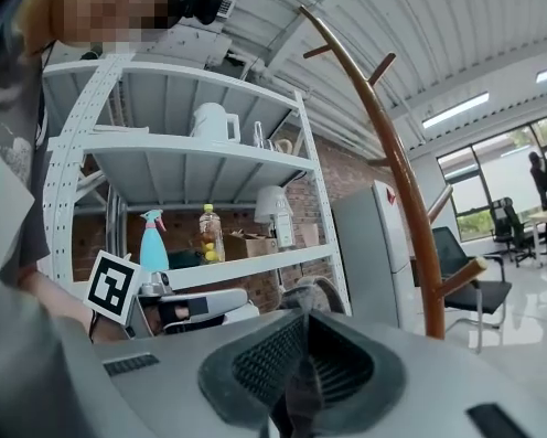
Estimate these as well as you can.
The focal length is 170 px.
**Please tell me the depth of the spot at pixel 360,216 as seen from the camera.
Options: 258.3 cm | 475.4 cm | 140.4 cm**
140.4 cm

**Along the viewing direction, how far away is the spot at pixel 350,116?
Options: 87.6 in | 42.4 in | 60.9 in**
87.6 in

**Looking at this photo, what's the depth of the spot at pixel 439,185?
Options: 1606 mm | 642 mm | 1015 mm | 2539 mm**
2539 mm

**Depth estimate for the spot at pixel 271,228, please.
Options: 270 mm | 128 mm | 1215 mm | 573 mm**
1215 mm

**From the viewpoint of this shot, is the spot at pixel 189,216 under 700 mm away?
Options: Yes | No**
No

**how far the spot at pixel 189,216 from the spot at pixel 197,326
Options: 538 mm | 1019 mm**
1019 mm

